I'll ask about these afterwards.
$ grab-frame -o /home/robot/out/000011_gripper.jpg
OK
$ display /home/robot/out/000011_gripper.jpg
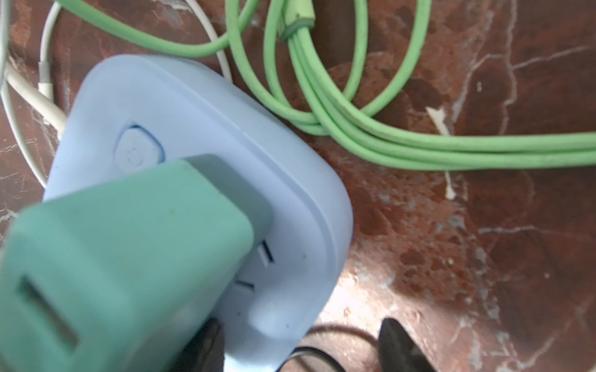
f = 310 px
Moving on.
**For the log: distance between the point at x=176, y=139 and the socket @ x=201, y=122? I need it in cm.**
0.9 cm

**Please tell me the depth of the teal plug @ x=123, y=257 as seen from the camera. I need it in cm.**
5.2 cm

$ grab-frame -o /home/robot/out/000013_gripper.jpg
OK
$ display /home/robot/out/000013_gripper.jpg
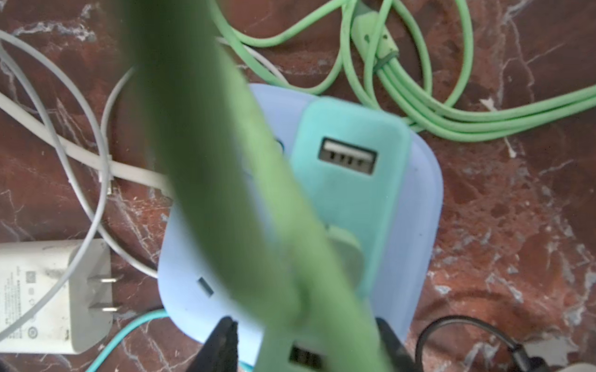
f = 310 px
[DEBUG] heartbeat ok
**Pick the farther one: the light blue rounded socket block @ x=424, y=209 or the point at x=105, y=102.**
the point at x=105, y=102

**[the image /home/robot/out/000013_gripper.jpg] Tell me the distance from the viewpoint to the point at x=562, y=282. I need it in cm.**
13.7 cm

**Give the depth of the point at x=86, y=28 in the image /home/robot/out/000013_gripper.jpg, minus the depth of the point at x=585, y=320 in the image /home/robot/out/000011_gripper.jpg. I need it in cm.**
7.0 cm

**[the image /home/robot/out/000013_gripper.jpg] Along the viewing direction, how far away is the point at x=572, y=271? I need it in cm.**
13.6 cm

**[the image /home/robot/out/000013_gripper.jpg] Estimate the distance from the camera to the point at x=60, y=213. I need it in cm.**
17.3 cm

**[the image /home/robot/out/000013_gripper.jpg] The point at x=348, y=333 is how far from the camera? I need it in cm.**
7.2 cm

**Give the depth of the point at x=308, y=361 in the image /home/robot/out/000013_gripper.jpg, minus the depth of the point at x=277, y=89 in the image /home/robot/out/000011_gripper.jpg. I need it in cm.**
-2.6 cm

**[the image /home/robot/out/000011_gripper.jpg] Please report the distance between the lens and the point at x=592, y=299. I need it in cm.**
9.1 cm

